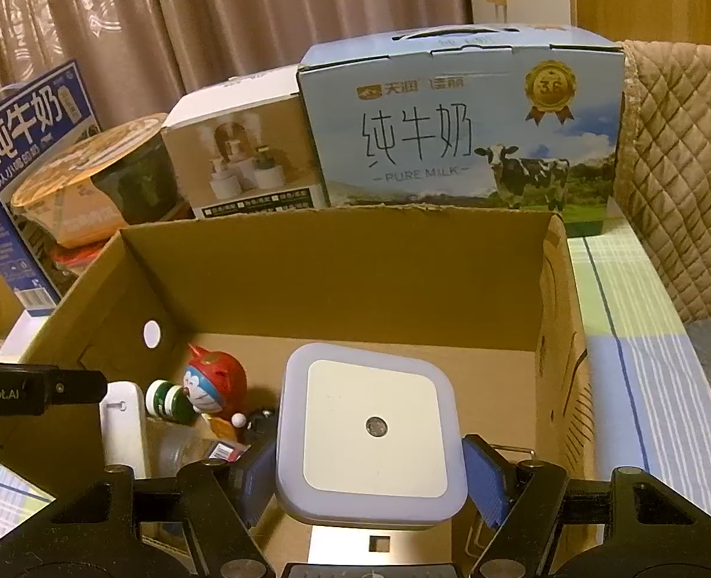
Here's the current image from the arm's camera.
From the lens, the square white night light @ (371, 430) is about 122 millimetres away.
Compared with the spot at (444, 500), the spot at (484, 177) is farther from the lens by 260 millimetres.
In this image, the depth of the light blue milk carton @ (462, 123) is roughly 339 millimetres.
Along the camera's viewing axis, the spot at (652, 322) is 318 millimetres out.
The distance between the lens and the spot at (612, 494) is 70 millimetres.
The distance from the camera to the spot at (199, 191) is 392 millimetres.
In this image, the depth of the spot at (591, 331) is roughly 326 millimetres.
